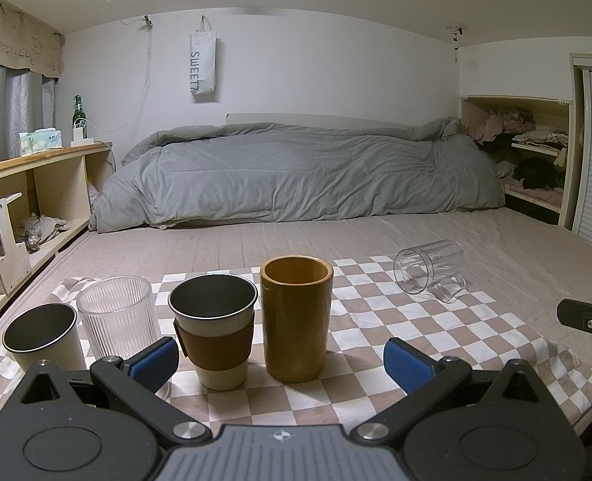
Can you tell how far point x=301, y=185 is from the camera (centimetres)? 114.6
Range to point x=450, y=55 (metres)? 1.487
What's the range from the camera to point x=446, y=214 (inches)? 49.5
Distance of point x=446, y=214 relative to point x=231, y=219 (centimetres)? 91.1
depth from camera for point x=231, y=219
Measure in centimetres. 107.5
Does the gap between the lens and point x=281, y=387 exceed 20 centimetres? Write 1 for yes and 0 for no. 1
